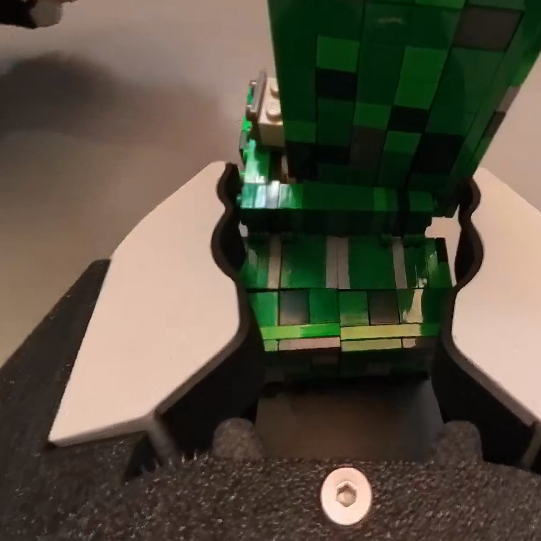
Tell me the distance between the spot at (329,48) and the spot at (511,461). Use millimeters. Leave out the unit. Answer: 75
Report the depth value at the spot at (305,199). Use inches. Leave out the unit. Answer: 4.4
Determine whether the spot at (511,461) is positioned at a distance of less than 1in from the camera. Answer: no
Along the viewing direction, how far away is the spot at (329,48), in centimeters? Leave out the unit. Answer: 7.2
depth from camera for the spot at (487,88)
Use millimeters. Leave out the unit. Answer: 72
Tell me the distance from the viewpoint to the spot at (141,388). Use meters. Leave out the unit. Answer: 0.073
